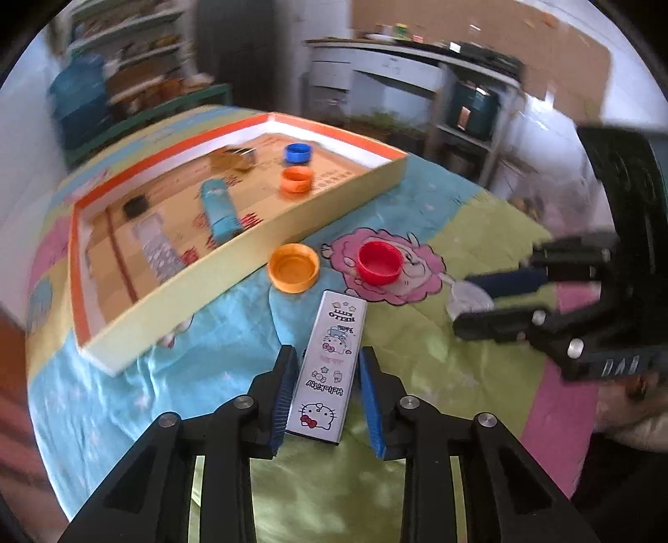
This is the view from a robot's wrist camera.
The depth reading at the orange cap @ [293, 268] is 16 centimeters.
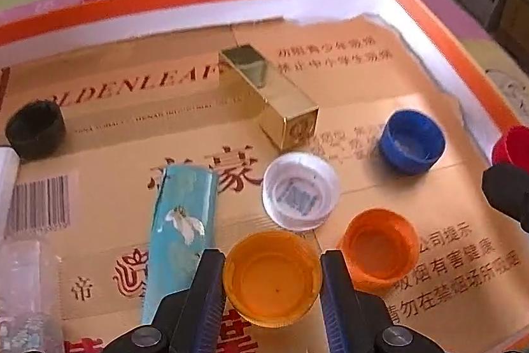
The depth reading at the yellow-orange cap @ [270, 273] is 12 centimeters.
